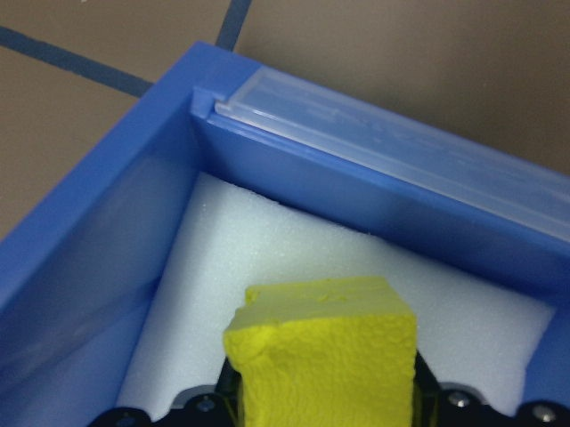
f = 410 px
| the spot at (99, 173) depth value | 11.7 centimeters |
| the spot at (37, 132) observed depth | 21.9 centimeters |
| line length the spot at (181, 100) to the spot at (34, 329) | 8.2 centimeters |
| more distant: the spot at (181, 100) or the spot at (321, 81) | the spot at (321, 81) |
